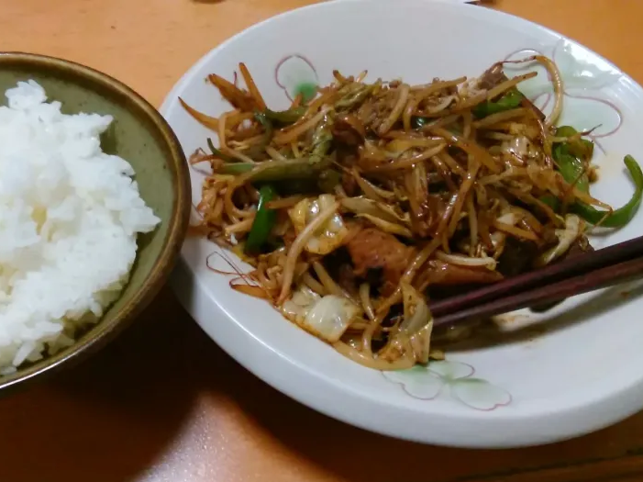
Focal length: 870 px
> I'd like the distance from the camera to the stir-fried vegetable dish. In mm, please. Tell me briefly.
In camera coordinates, the stir-fried vegetable dish has a depth of 339 mm.
